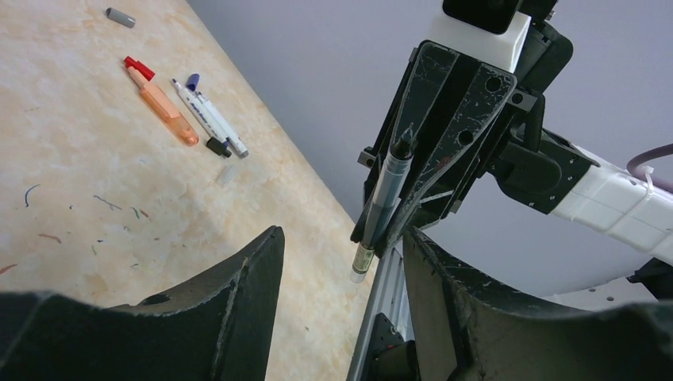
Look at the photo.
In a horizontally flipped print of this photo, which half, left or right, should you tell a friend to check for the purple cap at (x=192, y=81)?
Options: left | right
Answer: right
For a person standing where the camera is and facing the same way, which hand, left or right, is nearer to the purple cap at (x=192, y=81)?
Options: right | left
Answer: left
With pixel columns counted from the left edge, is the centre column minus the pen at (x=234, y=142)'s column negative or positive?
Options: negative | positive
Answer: positive
